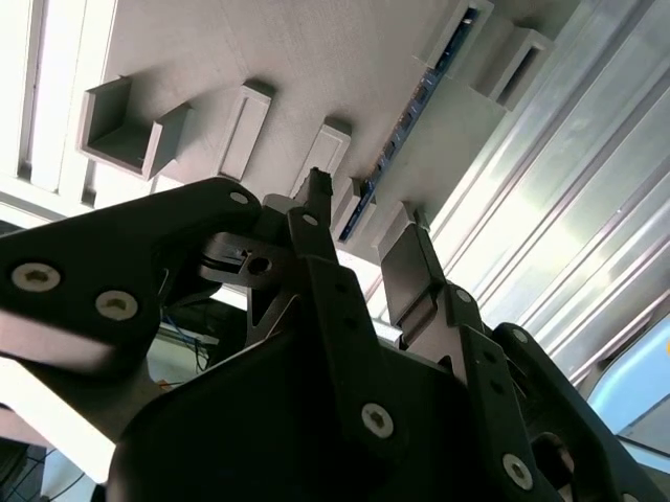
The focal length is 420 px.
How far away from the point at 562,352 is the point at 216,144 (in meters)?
0.304

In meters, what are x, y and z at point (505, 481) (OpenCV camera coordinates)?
(0.028, 0.039, 0.068)

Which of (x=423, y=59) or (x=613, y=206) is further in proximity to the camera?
(x=613, y=206)

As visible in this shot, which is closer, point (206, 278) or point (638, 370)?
point (206, 278)

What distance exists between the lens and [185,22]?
8.24 inches

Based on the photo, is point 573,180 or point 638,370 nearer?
point 573,180

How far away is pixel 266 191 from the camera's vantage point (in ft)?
0.843

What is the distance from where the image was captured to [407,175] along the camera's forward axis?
0.820 feet

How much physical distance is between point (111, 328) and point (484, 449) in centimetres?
6.6

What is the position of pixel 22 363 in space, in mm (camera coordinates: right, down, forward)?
(-48, 18, 63)

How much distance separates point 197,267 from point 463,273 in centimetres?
22.5

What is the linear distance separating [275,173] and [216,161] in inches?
1.39

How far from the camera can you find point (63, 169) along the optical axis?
0.856ft

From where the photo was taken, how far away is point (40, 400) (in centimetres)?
6.4

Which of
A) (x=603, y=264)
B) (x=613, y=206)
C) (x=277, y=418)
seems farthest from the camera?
(x=603, y=264)

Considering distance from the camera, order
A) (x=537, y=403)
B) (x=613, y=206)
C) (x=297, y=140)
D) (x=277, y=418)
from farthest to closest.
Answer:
(x=613, y=206) > (x=297, y=140) > (x=537, y=403) > (x=277, y=418)

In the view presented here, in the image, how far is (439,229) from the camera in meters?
0.276

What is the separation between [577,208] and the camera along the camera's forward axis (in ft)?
0.871

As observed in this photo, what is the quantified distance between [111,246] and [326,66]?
6.93 inches

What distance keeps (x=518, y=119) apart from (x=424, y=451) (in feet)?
0.713

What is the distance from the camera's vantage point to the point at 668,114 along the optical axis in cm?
23.4

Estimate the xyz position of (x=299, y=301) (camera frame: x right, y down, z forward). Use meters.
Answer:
(-0.007, 0.012, 0.092)

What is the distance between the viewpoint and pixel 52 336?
0.198ft
